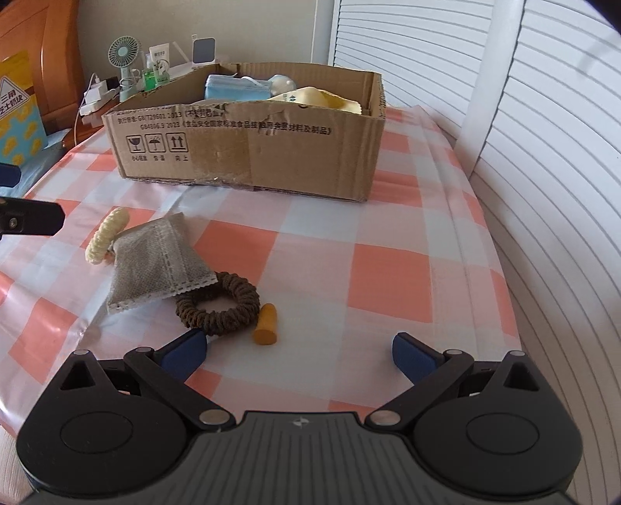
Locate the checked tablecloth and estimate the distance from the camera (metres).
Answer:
(388,267), 0.189 metres

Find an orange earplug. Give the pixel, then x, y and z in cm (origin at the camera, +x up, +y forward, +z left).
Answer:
(265,329), at (-3.3, 14.6, 1.8)

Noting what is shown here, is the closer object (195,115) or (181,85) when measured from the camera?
(195,115)

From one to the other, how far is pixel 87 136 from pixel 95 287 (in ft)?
2.010

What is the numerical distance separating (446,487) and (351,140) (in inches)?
7.94

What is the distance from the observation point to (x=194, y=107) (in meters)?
0.191

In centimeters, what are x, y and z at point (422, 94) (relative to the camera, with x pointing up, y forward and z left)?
(33.1, 45.0, -23.4)

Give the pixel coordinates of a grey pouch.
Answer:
(155, 260)

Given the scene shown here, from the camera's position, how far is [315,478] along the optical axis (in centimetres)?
3.9

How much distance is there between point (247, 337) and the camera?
154 millimetres

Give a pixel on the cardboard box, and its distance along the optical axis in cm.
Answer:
(248,155), 21.6 cm

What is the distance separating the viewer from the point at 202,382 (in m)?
0.135

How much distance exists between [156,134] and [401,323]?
24.1 cm

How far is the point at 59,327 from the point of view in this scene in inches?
5.61

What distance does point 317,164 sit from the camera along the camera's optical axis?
0.211m

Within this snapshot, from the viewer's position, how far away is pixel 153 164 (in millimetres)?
236

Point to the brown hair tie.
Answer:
(217, 303)

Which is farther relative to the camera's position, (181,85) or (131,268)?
(181,85)

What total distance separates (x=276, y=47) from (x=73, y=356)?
1093 millimetres

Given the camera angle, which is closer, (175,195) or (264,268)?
(264,268)

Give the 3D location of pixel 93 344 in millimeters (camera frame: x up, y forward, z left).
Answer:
(-48, 140, 128)

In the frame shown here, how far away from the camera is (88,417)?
0.144 ft
